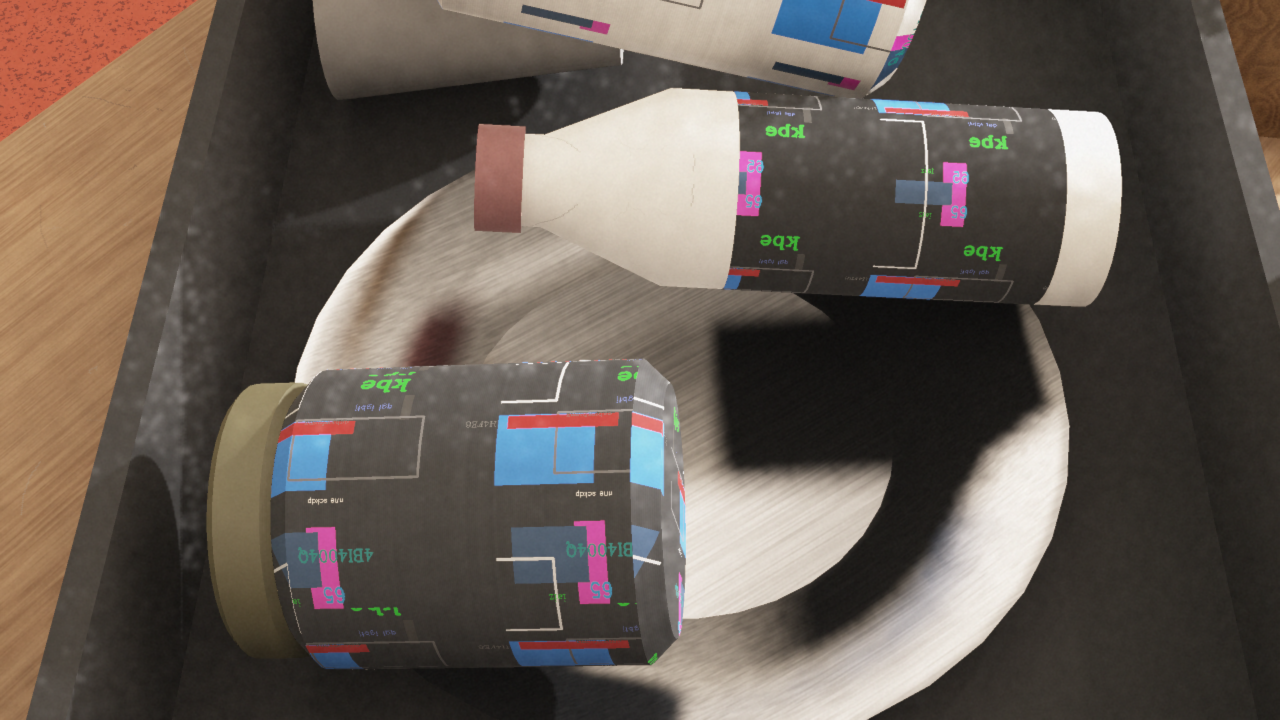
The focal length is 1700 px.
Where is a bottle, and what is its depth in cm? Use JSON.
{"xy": [821, 195], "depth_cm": 45.6}
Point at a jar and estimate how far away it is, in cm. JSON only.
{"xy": [452, 516], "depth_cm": 37.5}
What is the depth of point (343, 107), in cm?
58.4
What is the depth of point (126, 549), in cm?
40.4
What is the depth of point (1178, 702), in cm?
44.4
